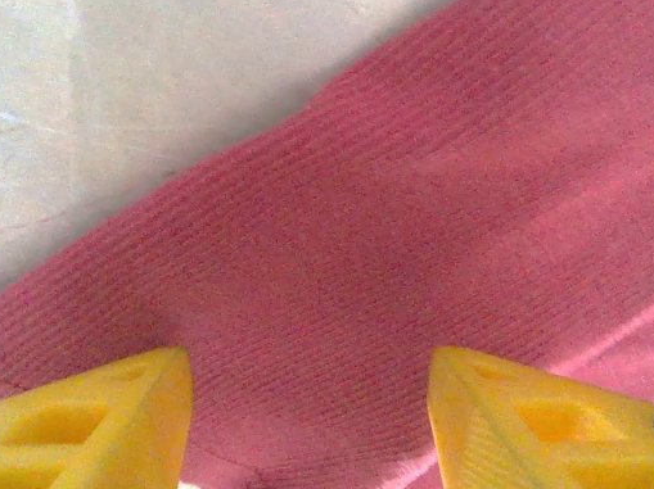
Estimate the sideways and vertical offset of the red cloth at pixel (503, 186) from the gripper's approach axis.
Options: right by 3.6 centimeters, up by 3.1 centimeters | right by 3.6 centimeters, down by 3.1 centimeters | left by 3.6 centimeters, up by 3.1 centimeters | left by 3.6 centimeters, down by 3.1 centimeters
right by 3.6 centimeters, up by 3.1 centimeters
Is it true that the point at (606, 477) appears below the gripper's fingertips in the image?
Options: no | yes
yes
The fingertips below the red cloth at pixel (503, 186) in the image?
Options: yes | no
yes
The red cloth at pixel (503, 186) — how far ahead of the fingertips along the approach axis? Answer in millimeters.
15 millimeters
